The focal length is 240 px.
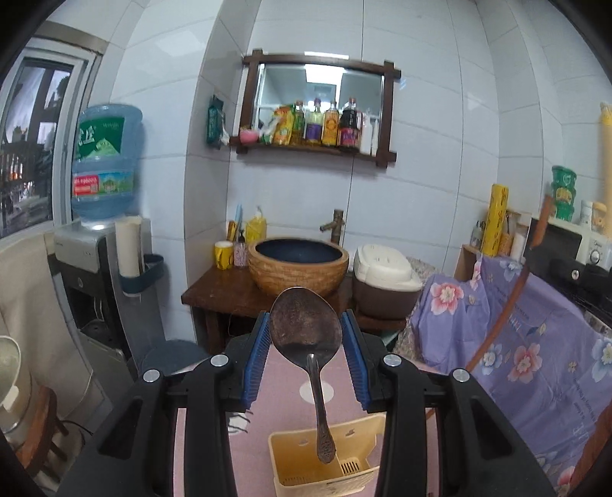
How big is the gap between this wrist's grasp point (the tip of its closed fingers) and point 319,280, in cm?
63.7

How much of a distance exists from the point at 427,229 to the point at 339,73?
3.046ft

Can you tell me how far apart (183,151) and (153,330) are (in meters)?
0.723

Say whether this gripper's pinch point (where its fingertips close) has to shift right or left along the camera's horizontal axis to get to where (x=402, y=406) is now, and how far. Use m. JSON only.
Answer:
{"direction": "right", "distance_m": 0.027}

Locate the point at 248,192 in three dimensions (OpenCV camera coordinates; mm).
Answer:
(-288, -315, 1099)

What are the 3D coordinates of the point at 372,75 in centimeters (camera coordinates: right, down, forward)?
(33.3, -91.9, 89.1)

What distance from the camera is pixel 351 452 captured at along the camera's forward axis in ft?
0.800

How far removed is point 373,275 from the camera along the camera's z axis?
0.690m

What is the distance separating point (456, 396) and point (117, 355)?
96.1 cm

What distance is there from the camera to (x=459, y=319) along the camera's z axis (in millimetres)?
687

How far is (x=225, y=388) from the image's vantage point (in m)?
0.066

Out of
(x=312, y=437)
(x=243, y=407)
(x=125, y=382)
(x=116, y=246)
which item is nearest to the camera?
(x=243, y=407)

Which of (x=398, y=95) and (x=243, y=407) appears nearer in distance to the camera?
(x=243, y=407)

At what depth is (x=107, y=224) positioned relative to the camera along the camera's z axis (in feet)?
1.786

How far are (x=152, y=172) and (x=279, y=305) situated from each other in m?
0.849

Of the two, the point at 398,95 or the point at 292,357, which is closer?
the point at 292,357

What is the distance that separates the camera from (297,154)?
103.9 cm

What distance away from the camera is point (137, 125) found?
557 mm

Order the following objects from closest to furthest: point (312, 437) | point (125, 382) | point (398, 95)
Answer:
point (312, 437)
point (125, 382)
point (398, 95)

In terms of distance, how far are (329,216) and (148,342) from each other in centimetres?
100.8

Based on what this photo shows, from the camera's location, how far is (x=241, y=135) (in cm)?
92.8

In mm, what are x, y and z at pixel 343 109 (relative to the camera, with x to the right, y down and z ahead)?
(163, -660, 892)

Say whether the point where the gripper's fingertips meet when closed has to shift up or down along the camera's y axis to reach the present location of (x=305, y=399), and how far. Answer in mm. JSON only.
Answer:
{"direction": "down", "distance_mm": 256}

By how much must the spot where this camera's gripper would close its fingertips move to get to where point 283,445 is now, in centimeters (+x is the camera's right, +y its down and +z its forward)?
(-2.7, 18.2, 7.3)

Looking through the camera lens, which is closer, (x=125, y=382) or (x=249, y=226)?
(x=125, y=382)

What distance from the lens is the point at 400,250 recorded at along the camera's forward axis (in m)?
1.161

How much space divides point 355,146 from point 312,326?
3.133 ft
